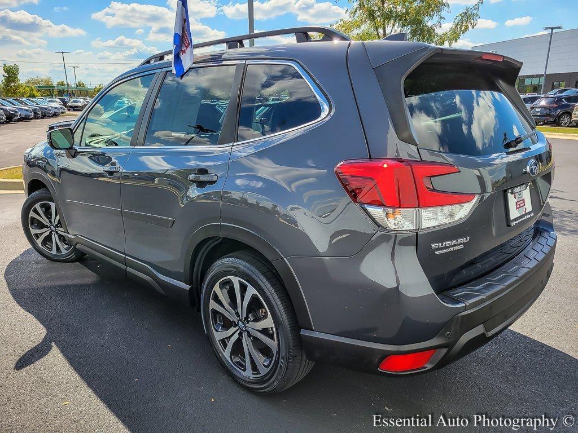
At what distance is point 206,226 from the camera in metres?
2.47

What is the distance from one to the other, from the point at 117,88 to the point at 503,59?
2856mm

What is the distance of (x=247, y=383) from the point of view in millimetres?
2471

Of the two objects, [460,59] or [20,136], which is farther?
[20,136]

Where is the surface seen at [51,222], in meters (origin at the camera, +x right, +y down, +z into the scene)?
(-2.44, 0.06, 4.38)

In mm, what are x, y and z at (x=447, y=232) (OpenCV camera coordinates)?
(700, 71, 1889)

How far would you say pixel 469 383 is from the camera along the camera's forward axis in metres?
2.55

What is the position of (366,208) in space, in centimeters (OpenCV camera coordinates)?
(33, -3, 184)

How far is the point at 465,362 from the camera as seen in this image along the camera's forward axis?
2752 millimetres

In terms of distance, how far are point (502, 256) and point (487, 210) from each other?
14.6 inches

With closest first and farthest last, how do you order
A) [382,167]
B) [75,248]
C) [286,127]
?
[382,167] → [286,127] → [75,248]

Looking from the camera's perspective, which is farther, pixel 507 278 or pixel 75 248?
pixel 75 248

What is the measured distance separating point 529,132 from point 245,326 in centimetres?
209

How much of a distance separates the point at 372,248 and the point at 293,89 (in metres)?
0.97

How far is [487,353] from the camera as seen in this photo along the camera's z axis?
2.85 metres

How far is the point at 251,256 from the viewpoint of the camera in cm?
233

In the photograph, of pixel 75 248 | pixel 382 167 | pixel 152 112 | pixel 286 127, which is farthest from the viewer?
pixel 75 248

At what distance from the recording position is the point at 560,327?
124 inches

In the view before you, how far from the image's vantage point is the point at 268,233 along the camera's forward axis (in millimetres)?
2125

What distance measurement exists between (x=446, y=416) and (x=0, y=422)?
7.80ft

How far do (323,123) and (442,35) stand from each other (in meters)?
14.4

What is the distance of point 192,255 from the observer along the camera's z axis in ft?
8.80
